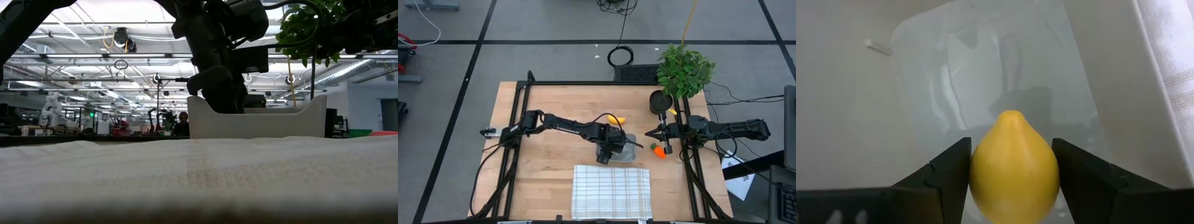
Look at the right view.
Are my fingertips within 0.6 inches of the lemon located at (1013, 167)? nope
